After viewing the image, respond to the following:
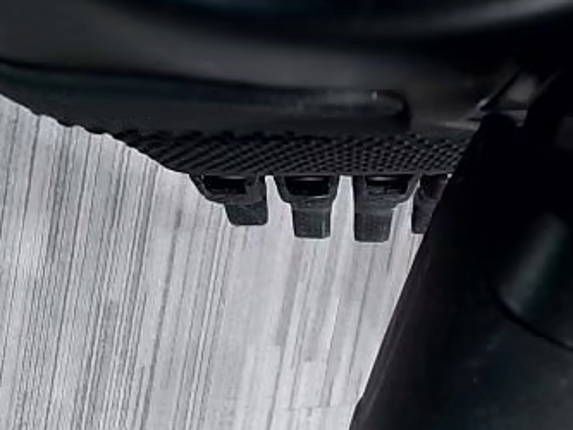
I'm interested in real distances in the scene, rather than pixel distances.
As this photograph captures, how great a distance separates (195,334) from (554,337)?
0.832 meters

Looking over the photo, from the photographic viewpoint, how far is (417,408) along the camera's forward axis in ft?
0.240

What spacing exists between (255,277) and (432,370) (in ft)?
2.838

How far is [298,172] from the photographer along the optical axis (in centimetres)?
11.4

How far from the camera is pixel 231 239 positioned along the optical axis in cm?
87.7

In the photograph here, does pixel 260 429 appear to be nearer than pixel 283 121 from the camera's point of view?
No

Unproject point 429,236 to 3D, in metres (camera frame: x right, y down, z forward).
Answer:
(0.021, 0.003, 0.075)

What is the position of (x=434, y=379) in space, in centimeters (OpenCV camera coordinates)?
(2.1, 2.3, 7.0)

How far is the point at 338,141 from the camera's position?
0.093m

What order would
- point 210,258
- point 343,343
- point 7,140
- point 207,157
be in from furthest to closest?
point 343,343 → point 210,258 → point 7,140 → point 207,157

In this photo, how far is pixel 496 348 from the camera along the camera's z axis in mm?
64

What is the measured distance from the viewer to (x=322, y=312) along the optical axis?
1.075 meters

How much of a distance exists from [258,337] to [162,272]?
0.247 meters

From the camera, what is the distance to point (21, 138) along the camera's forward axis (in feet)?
2.114

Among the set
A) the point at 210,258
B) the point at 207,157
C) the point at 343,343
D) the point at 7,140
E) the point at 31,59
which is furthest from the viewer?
the point at 343,343

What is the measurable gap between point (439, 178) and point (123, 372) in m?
0.731

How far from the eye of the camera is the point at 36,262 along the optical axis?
67.3 cm

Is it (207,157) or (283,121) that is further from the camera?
(207,157)

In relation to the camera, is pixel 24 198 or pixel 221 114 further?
pixel 24 198

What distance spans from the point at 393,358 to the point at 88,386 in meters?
0.754

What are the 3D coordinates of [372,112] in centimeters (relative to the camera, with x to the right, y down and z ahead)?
(1.1, -1.3, 6.7)

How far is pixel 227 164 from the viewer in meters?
0.104

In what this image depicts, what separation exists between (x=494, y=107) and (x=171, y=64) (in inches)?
1.53
